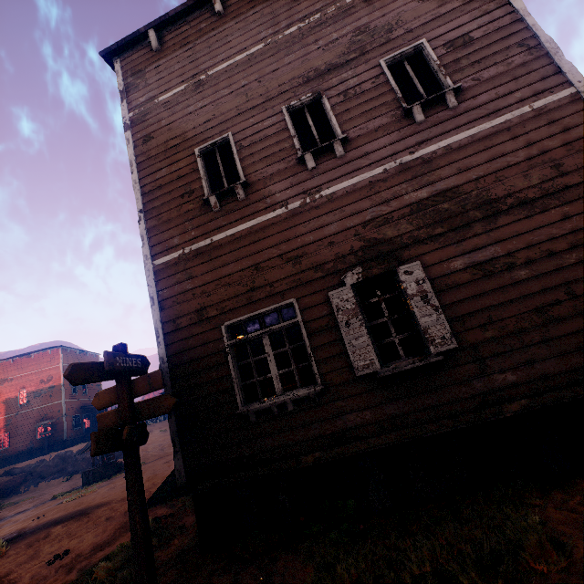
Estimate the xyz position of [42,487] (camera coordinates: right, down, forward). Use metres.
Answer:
(-19.47, 15.27, 22.78)

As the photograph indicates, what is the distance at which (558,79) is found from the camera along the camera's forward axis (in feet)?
15.2

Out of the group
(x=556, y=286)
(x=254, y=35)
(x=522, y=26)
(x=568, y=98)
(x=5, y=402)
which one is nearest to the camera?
(x=556, y=286)

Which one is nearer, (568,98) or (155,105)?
(568,98)

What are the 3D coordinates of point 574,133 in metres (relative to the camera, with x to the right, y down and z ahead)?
(4.25, -2.38, 4.40)

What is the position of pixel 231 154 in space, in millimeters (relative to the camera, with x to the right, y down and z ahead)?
(-1283, -2903, 6172)

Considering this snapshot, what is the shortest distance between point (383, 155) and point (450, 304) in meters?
2.78

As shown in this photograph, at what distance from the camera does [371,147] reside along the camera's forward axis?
5.20m

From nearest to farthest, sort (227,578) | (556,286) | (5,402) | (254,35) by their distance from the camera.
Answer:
(227,578) → (556,286) → (254,35) → (5,402)

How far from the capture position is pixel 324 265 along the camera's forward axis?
4953 mm

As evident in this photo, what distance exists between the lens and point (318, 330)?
4719 millimetres

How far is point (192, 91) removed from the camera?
6.65 m

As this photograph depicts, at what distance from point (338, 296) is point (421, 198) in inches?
82.2

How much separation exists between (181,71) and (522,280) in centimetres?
821

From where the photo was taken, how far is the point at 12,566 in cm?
675

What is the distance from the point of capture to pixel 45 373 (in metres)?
32.7

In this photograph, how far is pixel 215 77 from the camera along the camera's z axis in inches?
259

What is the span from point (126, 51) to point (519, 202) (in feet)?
31.6

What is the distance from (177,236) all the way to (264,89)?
3.57m

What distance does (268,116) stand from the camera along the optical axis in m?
5.93

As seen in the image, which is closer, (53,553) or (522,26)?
(522,26)

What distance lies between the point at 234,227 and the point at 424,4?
220 inches

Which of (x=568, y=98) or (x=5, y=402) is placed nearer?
(x=568, y=98)
